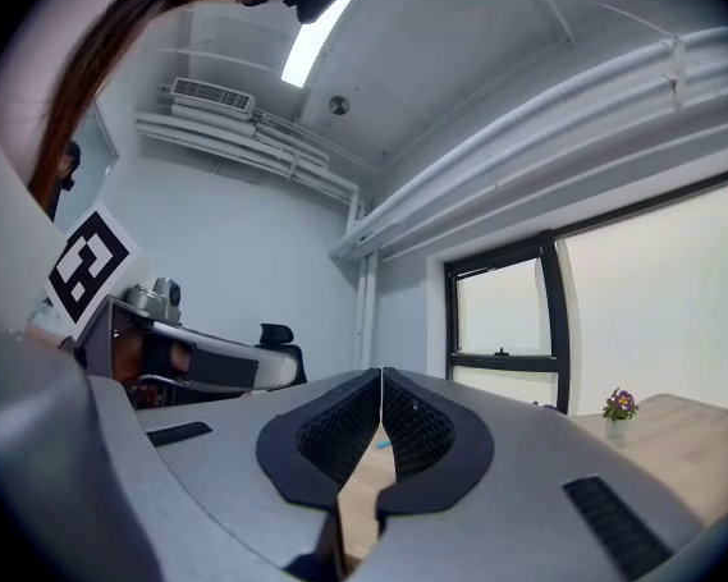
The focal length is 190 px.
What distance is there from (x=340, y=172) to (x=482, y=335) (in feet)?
8.467

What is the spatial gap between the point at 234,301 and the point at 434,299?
1900 mm

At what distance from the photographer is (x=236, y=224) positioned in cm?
184.3

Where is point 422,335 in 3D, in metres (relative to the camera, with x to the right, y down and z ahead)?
(0.480, 0.374, 1.531)

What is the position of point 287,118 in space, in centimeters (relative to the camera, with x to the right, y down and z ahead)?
(-96.2, -203.0, 172.8)

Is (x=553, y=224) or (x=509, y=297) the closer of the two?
(x=553, y=224)

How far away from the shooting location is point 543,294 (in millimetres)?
1003

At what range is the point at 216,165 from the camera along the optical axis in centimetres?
175.4

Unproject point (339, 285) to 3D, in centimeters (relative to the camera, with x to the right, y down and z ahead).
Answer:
(-29.5, -6.0, 233.6)

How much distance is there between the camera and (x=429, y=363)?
4.745 ft

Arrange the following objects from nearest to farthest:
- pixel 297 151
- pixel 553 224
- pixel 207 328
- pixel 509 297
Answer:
pixel 553 224
pixel 509 297
pixel 207 328
pixel 297 151

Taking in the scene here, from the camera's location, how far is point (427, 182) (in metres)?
1.009

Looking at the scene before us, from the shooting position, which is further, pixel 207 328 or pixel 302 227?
pixel 302 227

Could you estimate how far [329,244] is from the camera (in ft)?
7.727

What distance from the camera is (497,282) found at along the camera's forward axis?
4.348 ft

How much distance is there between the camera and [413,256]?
178.7 centimetres

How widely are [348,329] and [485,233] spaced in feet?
5.765

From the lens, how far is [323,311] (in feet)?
7.176

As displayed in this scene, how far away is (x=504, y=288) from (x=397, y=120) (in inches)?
81.12

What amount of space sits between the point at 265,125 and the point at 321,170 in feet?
2.627

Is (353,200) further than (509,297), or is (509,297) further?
(353,200)

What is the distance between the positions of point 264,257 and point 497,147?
2.197 meters

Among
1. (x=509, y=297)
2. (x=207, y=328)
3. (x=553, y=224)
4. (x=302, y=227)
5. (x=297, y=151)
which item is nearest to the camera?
(x=553, y=224)
